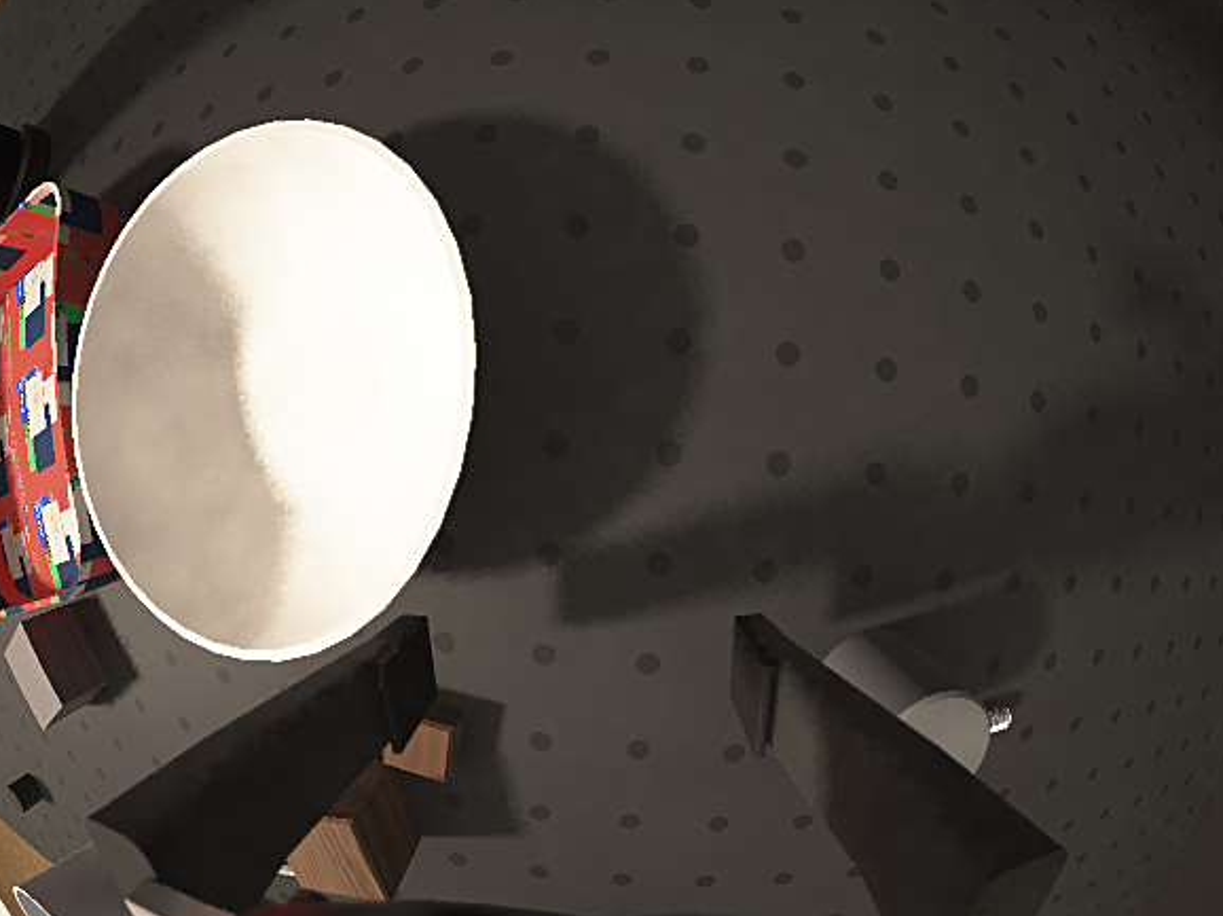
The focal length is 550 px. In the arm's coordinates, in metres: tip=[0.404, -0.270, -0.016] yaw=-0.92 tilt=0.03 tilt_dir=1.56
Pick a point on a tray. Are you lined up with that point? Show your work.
Tray: at (28, 409)
Going straight down, the gripper lands at: (588, 617)
Offset right in the image ≈ -0.292 m
Offset up in the image ≈ 0.088 m
Image right, in the arm's axes = (cos(yaw), sin(yaw)) = (cos(-0.92), sin(-0.92)) = (0.606, -0.796)
Image up, in the arm's axes = (-sin(yaw), cos(yaw)) = (0.796, 0.606)
Move = offset right × image right + offset up × image up = -0.292 × (0.606, -0.796) + 0.088 × (0.796, 0.606) = (-0.107, 0.286) m
New position = tip + move = (0.404, -0.270) + (-0.107, 0.286) = (0.297, 0.016) m
Distance to move = √((-0.107)² + 0.286²) = 0.305 m
Lined up (within 0.02 m)? 0.305 ≥ 0.02, so no
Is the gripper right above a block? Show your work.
Block: at (432, 745)
Going straight down, the gripper lands at: (588, 617)
Offset right in the image ≈ -0.053 m
Offset up in the image ≈ -0.043 m
Image right, in the arm's axes = (cos(yaw), sin(yaw)) = (cos(-0.92), sin(-0.92)) = (0.606, -0.796)
Image up, in the arm's axes = (-sin(yaw), cos(yaw)) = (0.796, 0.606)
Move = offset right × image right + offset up × image up = -0.053 × (0.606, -0.796) + (-0.043) × (0.796, 0.606) = (-0.066, 0.016) m
New position = tip + move = (0.404, -0.270) + (-0.066, 0.016) = (0.338, -0.254) m
Distance to move = √((-0.066)² + 0.016²) = 0.068 m
Lined up (within 0.02 m)? 0.068 ≥ 0.02, so no
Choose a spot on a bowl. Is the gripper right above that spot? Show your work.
Bowl: at (276, 388)
Going straight down, the gripper lands at: (588, 617)
Offset right in the image ≈ -0.105 m
Offset up in the image ≈ 0.078 m
Image right, in the arm's axes = (cos(yaw), sin(yaw)) = (cos(-0.92), sin(-0.92)) = (0.606, -0.796)
Image up, in the arm's axes = (-sin(yaw), cos(yaw)) = (0.796, 0.606)
Move = offset right × image right + offset up × image up = -0.105 × (0.606, -0.796) + 0.078 × (0.796, 0.606) = (-0.002, 0.131) m
New position = tip + move = (0.404, -0.270) + (-0.002, 0.131) = (0.402, -0.139) m
Distance to move = √((-0.002)² + 0.131²) = 0.131 m
Lined up (within 0.02 m)? 0.131 ≥ 0.02, so no
